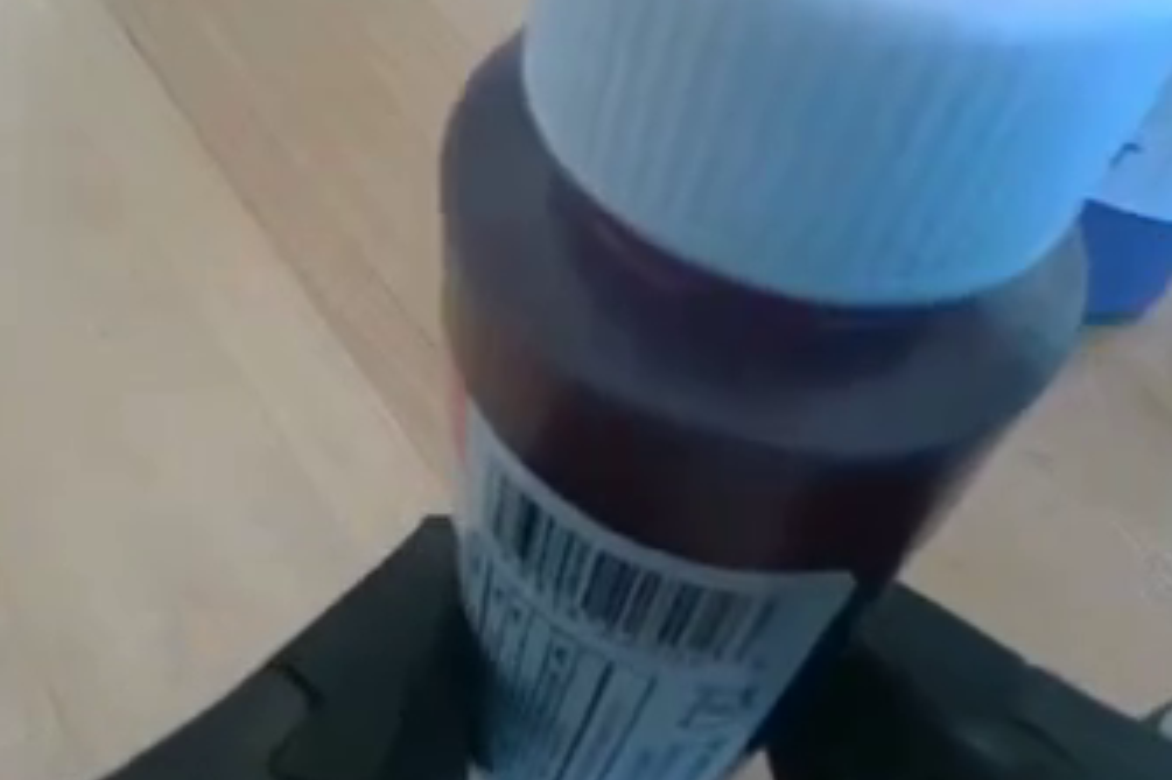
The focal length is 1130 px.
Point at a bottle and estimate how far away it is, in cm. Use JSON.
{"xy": [795, 117], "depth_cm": 4.3}
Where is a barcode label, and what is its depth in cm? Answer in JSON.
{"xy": [641, 641], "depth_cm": 6.8}
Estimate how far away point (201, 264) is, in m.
0.15
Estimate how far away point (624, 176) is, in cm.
4.9
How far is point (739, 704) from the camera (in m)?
0.08
